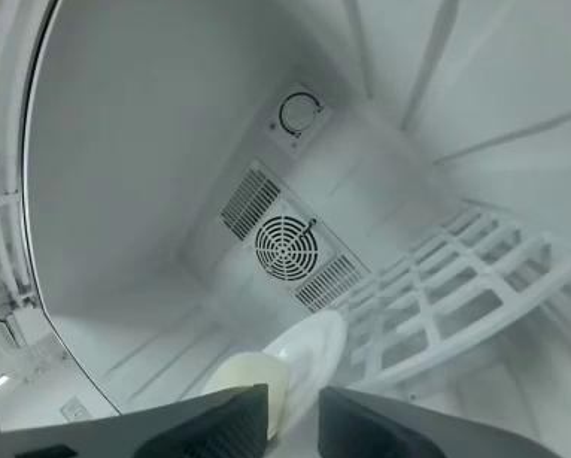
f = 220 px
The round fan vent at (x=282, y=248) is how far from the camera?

Approximately 0.268 m.

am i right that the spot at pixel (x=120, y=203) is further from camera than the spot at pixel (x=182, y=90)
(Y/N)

Y

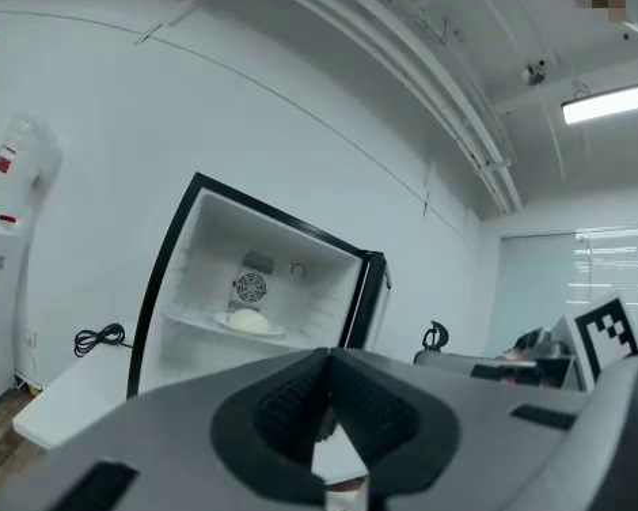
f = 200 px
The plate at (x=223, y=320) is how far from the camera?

Approximately 0.406 m.

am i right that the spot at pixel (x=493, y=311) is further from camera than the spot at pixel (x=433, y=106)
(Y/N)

Y

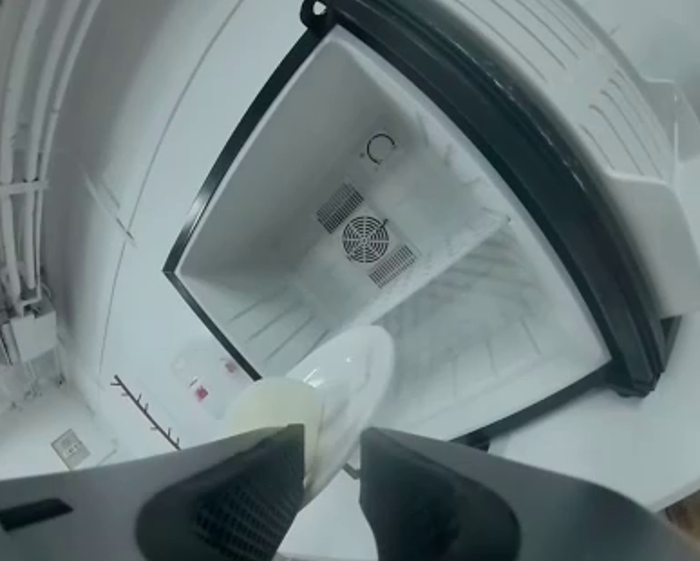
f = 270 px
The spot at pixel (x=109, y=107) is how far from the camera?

Approximately 1.099 m.

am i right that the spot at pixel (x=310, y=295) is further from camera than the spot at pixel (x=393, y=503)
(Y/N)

Y

